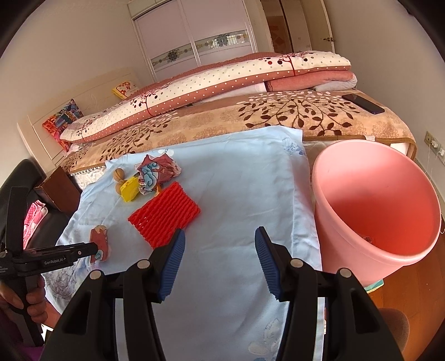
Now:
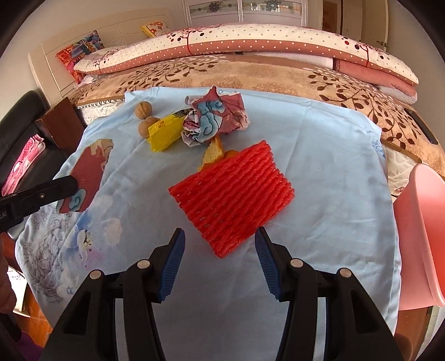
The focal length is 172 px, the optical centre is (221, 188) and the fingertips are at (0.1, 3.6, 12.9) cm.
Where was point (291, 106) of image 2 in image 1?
[214, 145]
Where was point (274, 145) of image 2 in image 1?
[196, 180]
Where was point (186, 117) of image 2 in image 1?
[139, 177]
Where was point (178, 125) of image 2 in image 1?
[137, 182]
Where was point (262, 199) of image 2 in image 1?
[179, 216]
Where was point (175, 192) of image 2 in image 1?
[131, 220]
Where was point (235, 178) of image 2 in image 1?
[159, 206]
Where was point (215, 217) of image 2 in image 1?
[154, 231]
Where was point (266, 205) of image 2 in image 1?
[182, 220]
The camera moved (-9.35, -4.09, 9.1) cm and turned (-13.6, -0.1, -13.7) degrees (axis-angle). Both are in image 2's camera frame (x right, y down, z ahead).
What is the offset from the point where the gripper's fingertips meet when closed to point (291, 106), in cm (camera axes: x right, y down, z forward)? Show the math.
Match in image 1: (214, 145)
Lens distortion: too large to triangulate
Depth by eye ≈ 23.4 cm
Right of the camera ≈ 11.1 cm
Down from the camera ≈ -13.2 cm
Offset = (right, down, depth) − fingertips = (11.1, -13.2, 23.4) − (0.1, 3.6, 12.9) = (11.0, -16.8, 10.5) cm
Would the fingertips close on that exact spot? no
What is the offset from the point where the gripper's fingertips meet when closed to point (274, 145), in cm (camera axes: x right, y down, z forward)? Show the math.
Match in image 1: (196, 180)
Lens distortion: small
Without the rotation = (196, 180) rotated by (13.6, 0.1, 13.7) degrees = (203, 132)
Disparity in x = 203 − 274 = -71 px
Pixels from centre = 203 − 221 = -18 px
Depth = (focal length × move right − pixels from centre × move ahead) ÷ disparity = (172 × (-9.35) − (-18) × 9.1) ÷ (-71) = (-1608.2 − (-163.8)) ÷ (-71) = -1444.4 ÷ (-71) = 20.3 cm
Right of the camera ≈ 6.7 cm
Down from the camera ≈ -5.4 cm
Offset = (right, down, depth) − fingertips = (6.7, -5.4, 20.3) − (0.1, 3.6, 12.9) = (6.6, -9.0, 7.4) cm
Would the fingertips close on that exact spot? no
